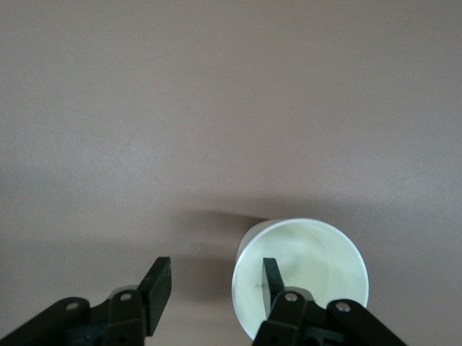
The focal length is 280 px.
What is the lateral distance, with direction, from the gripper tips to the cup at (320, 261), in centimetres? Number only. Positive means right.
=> +7.3
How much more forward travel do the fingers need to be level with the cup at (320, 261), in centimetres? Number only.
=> 3.7
